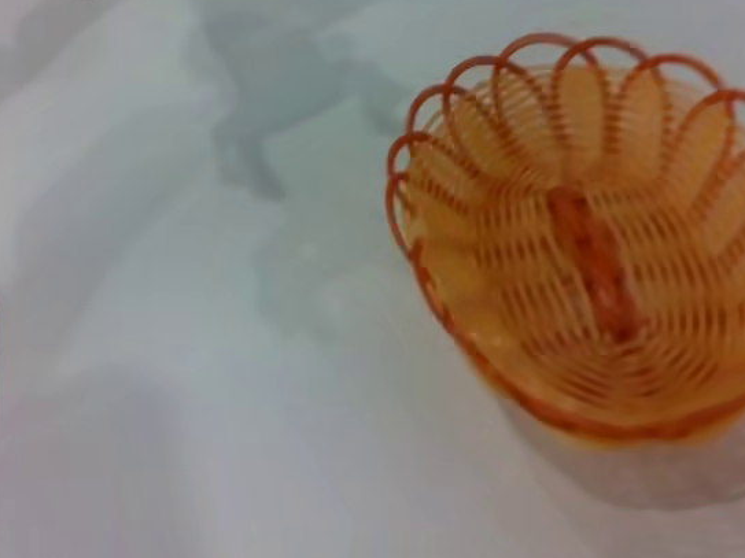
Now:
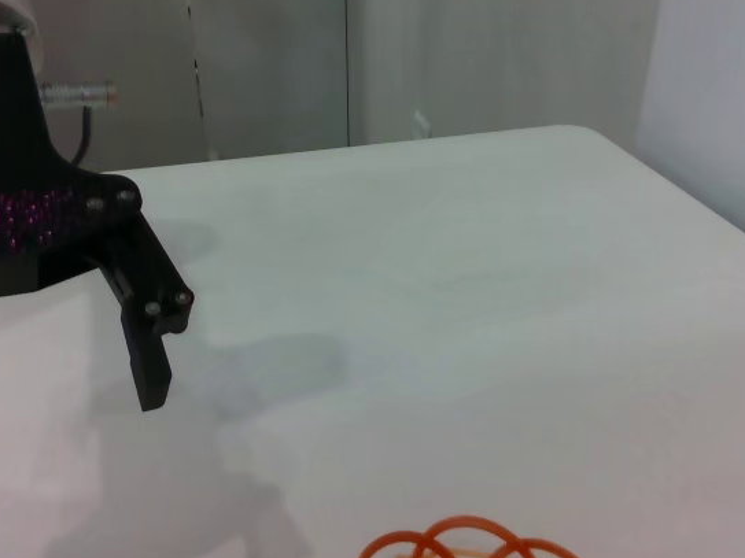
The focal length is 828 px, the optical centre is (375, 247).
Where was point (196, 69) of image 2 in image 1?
out of view
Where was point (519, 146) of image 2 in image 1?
out of view
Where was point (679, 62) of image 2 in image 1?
out of view
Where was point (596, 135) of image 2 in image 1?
out of view
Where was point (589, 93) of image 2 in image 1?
out of view
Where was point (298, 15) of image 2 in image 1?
out of view
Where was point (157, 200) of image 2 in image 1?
out of view
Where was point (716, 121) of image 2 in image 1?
out of view
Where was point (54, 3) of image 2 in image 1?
out of view
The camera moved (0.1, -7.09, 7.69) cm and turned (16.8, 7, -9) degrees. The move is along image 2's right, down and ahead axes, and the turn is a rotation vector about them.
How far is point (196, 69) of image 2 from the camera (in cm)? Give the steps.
Same point in image 1: out of view, so can't triangulate
Estimated depth ≈ 153.7 cm
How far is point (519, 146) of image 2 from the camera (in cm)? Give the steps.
Same point in image 1: out of view, so can't triangulate
Estimated depth ≈ 73.4 cm
